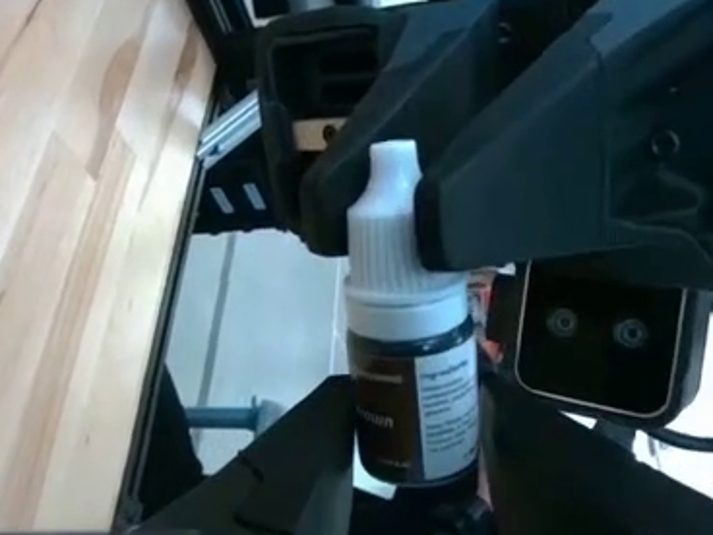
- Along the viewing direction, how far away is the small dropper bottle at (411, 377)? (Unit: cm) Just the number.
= 8.3
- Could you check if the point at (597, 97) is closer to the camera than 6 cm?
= No.
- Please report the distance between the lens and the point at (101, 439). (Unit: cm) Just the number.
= 36.2
